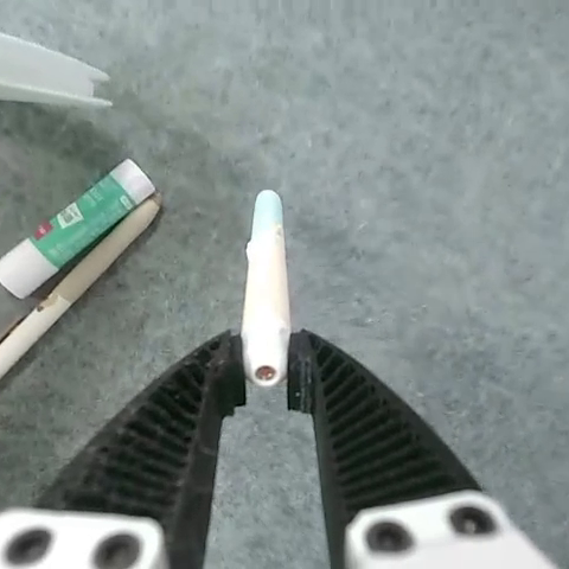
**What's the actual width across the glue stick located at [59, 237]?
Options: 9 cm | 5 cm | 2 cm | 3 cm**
2 cm

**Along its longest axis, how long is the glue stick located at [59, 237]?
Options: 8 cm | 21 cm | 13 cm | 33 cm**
8 cm

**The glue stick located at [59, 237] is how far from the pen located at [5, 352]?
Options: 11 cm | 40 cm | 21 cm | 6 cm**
6 cm

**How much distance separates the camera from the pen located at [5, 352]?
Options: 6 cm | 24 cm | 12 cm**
24 cm

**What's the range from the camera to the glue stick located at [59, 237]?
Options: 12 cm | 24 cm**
24 cm

